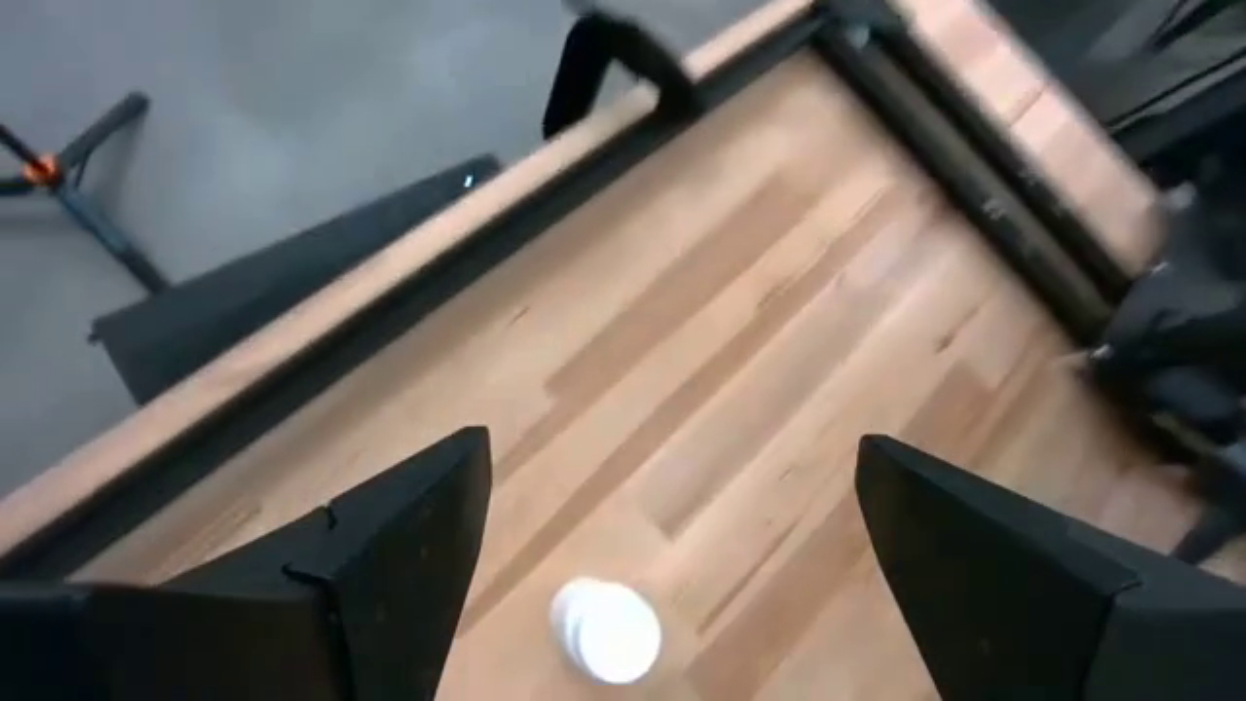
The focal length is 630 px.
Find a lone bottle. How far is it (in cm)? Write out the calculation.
Pixel: (606, 629)
Opposite edges: (576, 665), (636, 590)
Apparent size = sqrt((636 - 576)^2 + (665 - 590)^2) = 96 px
Actual size: about 3.9 cm
Distance from the camera = focal length * actual size / apparent size = 630 * 3.9 / 96 = 25.6 cm
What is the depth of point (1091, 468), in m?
0.45
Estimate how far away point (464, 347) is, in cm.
35.4
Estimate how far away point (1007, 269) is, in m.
0.48
